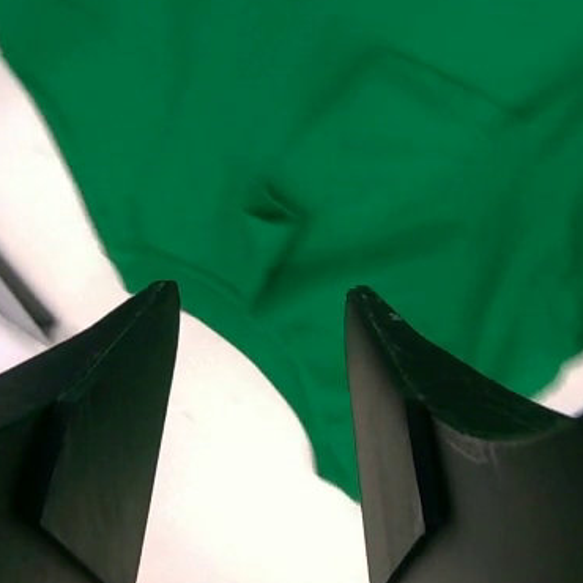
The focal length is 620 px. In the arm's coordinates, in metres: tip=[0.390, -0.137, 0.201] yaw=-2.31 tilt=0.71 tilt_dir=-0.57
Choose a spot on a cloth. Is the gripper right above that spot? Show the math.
Cloth: pixel (470, 77)
Going straight down, the gripper lands at: (322, 197)
Offset right in the picture ≈ 0.071 m
Offset up in the picture ≈ 0.061 m
Picture right, in the arm's axes = (cos(yaw), sin(yaw)) = (cos(-2.31), sin(-2.31)) = (-0.674, -0.739)
Picture up, in the arm's axes = (-sin(yaw), cos(yaw)) = (0.739, -0.674)
Move = offset right · picture right + offset up · picture up = 0.071 · (-0.674, -0.739) + 0.061 · (0.739, -0.674) = (-0.003, -0.094) m
Target = tip + move = (0.390, -0.137) + (-0.003, -0.094) = (0.387, -0.231) m
Length of the move = √((-0.003)² + (-0.094)²) = 0.094 m
Lined up (within 0.02 m)? 0.094 ≥ 0.02, so no
